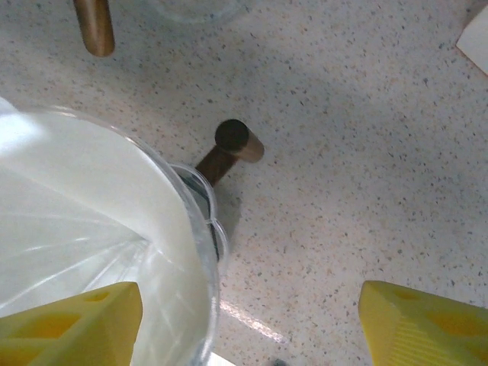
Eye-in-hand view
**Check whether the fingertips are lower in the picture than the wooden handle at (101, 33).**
yes

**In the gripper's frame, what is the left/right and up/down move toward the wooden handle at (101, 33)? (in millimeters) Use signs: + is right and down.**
-104, -76

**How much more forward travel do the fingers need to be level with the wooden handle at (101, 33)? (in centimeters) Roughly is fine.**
17

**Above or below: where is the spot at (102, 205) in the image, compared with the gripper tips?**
above

